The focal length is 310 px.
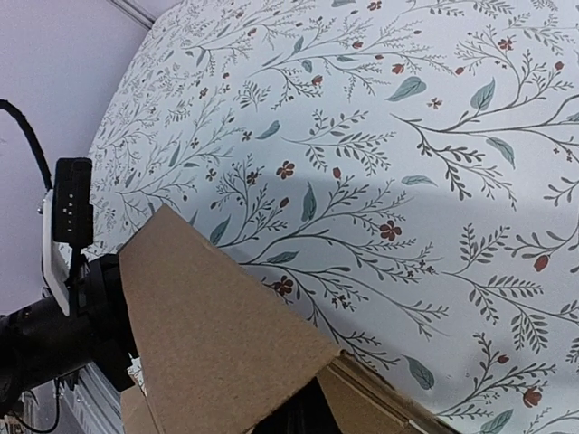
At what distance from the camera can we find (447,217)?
17.9cm

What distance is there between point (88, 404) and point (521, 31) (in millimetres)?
687

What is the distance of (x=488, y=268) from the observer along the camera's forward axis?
157 mm

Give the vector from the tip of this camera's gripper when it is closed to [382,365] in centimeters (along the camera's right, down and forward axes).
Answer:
(5.7, 4.3, 8.0)

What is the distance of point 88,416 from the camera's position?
1.094 ft

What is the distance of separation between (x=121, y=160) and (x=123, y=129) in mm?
81

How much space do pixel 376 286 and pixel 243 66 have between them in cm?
29.3

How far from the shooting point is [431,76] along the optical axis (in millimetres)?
209

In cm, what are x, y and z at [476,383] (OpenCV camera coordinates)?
(10.9, 9.9, 14.0)

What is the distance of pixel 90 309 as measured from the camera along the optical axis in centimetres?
14.7

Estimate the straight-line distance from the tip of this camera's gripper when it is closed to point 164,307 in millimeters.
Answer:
55

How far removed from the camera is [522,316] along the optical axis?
13.7 centimetres

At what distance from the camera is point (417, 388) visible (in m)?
0.158

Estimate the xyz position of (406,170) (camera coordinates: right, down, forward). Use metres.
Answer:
(0.080, -0.031, 0.202)

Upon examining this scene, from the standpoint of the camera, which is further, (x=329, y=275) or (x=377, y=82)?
(x=377, y=82)

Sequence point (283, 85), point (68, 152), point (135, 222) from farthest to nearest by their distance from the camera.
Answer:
1. point (68, 152)
2. point (135, 222)
3. point (283, 85)

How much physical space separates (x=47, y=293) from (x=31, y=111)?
0.413 meters

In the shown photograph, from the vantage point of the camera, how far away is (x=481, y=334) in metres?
0.148

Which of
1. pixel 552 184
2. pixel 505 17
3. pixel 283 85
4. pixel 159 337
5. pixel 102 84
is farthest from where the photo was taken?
pixel 102 84

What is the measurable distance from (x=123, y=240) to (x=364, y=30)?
0.385 metres

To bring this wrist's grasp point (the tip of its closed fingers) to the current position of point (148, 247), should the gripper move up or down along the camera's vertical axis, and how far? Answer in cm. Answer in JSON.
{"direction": "up", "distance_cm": 3.4}

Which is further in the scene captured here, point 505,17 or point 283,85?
point 283,85

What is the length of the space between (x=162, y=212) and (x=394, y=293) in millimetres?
161

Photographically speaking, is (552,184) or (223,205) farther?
(223,205)

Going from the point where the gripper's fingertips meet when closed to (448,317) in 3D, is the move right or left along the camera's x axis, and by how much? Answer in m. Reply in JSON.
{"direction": "right", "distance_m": 0.093}

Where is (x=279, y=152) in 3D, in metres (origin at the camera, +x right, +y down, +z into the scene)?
(-0.010, -0.055, 0.268)

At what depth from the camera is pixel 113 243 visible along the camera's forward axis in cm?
39.2
